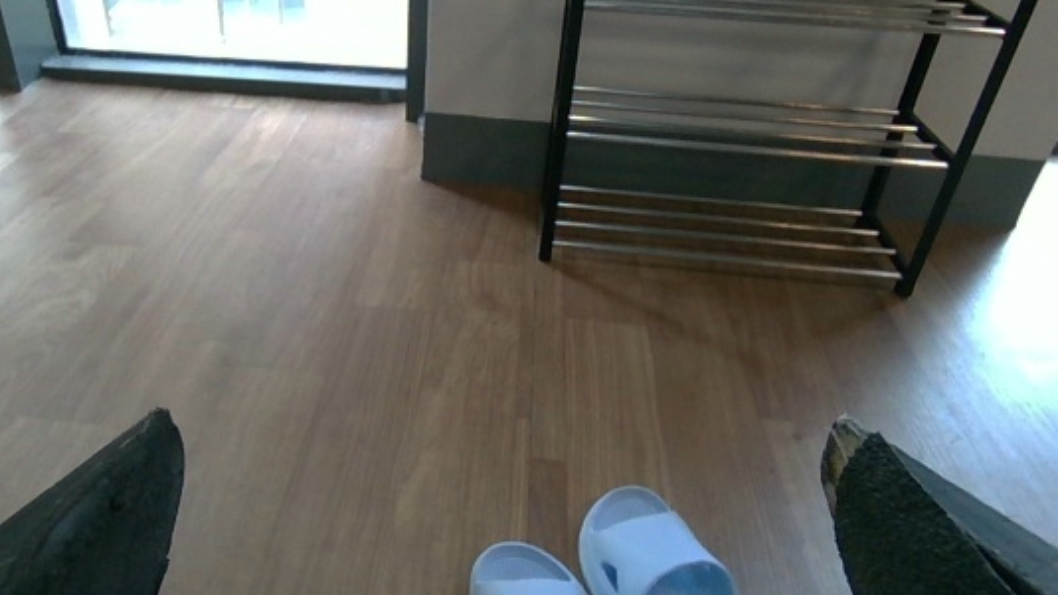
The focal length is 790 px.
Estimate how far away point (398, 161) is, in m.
1.373
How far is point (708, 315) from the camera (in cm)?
97.0
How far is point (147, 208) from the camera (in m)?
1.225
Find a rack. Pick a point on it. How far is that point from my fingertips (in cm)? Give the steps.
Where the fingertips would meet: at (494, 436), depth ~ 10.2 cm
Rack: at (863, 246), depth ~ 111.4 cm
Forward = object depth - fingertip depth = 111.4 - 10.2 = 101.2 cm
Right of the fingertips ~ 61.4 cm
Down from the fingertips ~ -5.6 cm
Straight-line distance = sqrt(forward**2 + right**2 + down**2) = sqrt(101.2**2 + 61.4**2 + (-5.6)**2) = 118.5 cm
